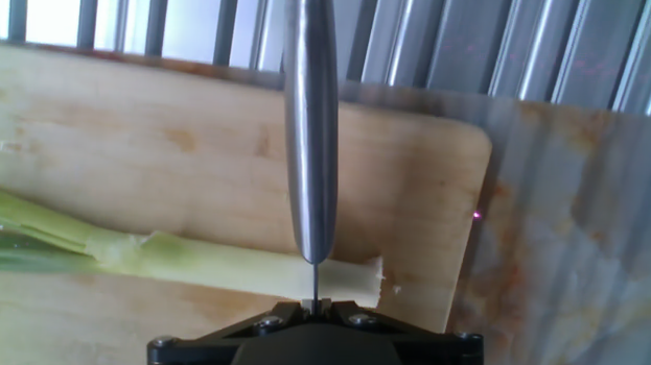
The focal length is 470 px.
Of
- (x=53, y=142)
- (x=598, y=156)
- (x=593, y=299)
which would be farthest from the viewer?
(x=593, y=299)

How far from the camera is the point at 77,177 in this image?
11.00 inches

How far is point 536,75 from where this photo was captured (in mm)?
287

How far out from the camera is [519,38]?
0.925 ft

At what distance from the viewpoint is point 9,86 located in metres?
0.266

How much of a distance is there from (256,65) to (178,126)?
5.9 cm

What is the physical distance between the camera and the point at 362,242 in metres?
0.291

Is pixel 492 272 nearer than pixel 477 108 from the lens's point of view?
No

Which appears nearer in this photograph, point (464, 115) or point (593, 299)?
point (464, 115)

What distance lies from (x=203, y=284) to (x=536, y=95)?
0.234 meters

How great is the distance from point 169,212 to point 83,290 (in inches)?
3.09

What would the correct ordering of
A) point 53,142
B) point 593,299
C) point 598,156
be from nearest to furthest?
point 53,142 < point 598,156 < point 593,299

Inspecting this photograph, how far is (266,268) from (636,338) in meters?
0.260

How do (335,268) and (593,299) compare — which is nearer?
(335,268)

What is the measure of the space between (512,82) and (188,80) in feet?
0.631

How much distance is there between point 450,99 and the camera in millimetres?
289

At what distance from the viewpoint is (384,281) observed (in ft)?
0.976

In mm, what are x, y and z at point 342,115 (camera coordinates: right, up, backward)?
(10, 39, -272)

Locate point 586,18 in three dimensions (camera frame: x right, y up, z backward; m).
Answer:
(0.154, 0.097, -0.280)

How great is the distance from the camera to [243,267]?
0.285m

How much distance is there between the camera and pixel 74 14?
0.276 metres

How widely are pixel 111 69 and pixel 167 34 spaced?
1.53 inches

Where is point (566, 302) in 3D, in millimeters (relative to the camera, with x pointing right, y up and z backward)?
(163, -81, -320)
